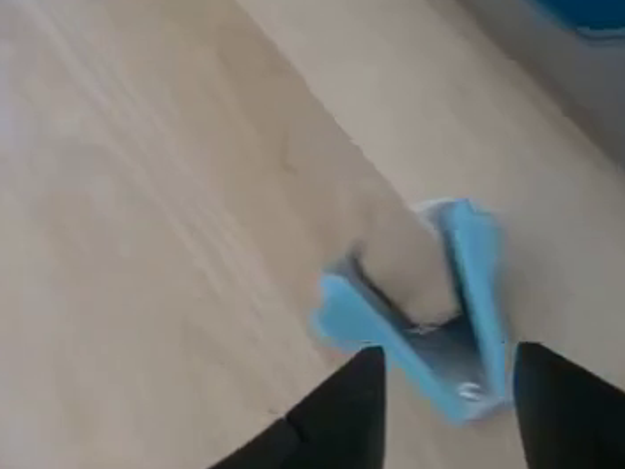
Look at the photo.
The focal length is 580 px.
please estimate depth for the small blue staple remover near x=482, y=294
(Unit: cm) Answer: 14.3 centimetres
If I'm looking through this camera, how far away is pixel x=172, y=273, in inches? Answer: 8.3 inches
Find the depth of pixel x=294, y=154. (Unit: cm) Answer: 19.9 centimetres
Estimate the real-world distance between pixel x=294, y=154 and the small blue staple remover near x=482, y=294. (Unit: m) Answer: 0.086 metres
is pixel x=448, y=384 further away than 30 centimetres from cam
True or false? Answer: false
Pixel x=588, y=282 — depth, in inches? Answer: 5.6 inches
